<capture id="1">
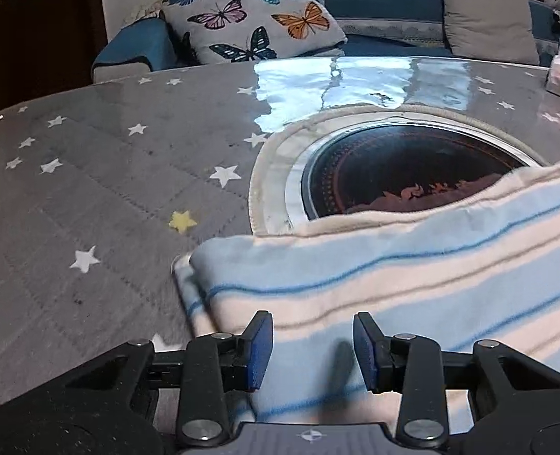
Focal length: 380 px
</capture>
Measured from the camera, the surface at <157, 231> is 25.8 cm away.
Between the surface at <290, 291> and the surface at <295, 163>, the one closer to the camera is the surface at <290, 291>.
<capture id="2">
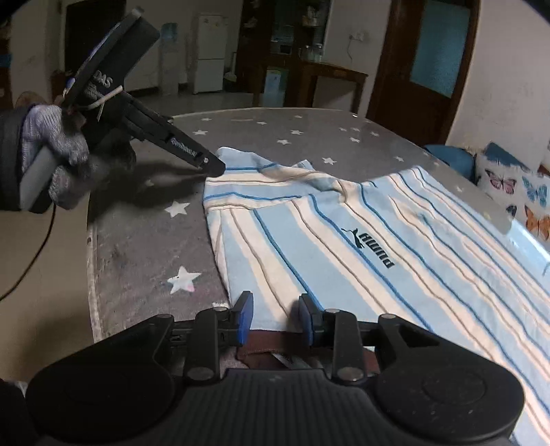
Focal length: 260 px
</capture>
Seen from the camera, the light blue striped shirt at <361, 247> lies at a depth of 22.4 cm.
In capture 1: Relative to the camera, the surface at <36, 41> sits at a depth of 165.8 cm.
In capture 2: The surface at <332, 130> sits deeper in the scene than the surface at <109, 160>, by 33.0 cm.
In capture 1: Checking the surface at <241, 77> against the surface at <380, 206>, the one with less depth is the surface at <380, 206>.
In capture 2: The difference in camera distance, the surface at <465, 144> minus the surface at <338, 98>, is -96.1 cm.
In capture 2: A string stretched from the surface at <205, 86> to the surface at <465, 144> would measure 384.1 cm.
